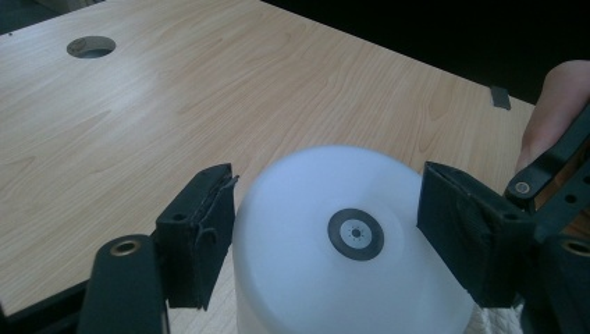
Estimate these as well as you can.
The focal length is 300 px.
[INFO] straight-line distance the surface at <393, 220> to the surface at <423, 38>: 515 mm
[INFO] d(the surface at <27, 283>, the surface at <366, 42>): 446 mm
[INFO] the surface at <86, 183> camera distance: 235 mm
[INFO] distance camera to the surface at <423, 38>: 509 mm
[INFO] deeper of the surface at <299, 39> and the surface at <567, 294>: the surface at <299, 39>
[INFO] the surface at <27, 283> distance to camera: 186 mm
